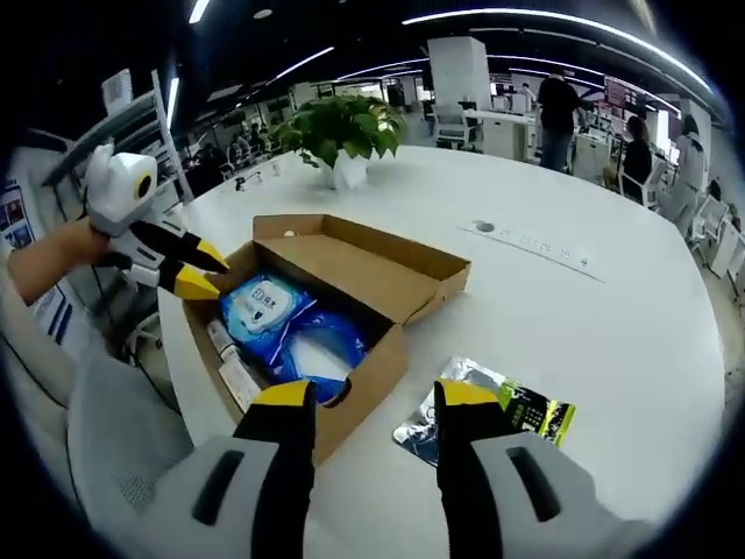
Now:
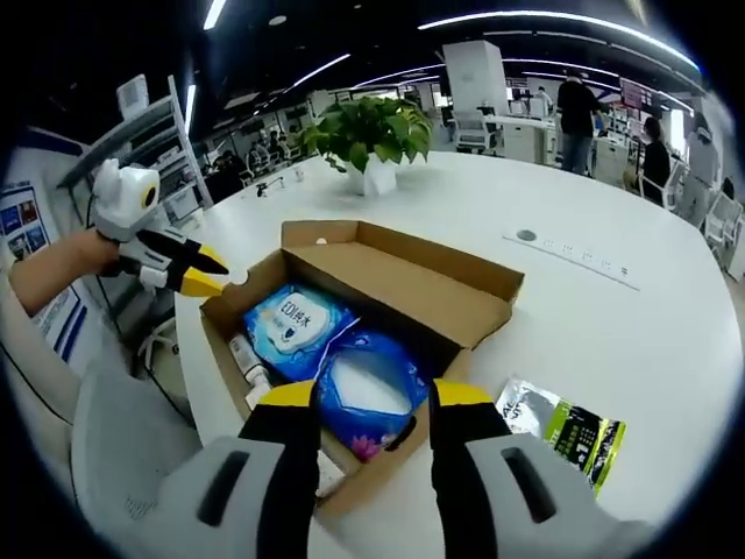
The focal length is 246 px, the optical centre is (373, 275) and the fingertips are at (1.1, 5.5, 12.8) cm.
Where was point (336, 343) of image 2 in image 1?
[296, 322]
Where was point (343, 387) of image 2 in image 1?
[300, 359]
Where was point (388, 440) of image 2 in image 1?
[329, 400]
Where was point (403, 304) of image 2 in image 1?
[353, 288]
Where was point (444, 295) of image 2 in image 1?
[392, 280]
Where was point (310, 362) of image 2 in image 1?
[273, 339]
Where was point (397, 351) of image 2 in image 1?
[346, 327]
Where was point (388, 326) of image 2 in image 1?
[340, 307]
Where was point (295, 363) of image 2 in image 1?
[261, 341]
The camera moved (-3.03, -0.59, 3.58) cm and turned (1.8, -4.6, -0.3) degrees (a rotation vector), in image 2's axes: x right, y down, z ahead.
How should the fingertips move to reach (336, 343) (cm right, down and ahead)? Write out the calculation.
Same point in image 1: (296, 322)
Lens distortion: too large to triangulate
Depth by eye ≈ 23.4 cm
Right of the camera ≈ -3.6 cm
Down from the camera ≈ 6.8 cm
From the fingertips = (right, down, depth) - fingertips = (-3.6, 6.8, 23.4) - (1.1, 5.5, 12.8) = (-4.7, 1.3, 10.6) cm
Between the fingers? no
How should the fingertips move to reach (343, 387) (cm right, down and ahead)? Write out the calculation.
Same point in image 1: (300, 359)
Lens distortion: too large to triangulate
Depth by eye ≈ 19.5 cm
Right of the camera ≈ -2.5 cm
Down from the camera ≈ 9.6 cm
From the fingertips = (right, down, depth) - fingertips = (-2.5, 9.6, 19.5) - (1.1, 5.5, 12.8) = (-3.6, 4.1, 6.7) cm
Between the fingers? no
